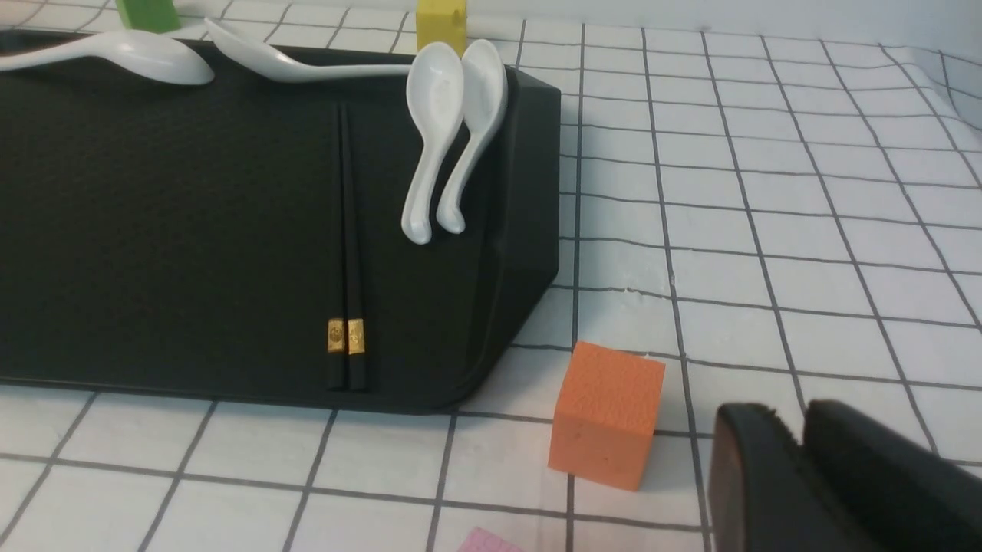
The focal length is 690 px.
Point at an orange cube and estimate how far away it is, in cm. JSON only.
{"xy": [607, 415], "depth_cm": 23.6}
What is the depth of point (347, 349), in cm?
29.7
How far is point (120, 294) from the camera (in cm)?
32.1
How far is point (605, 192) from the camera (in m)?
0.392
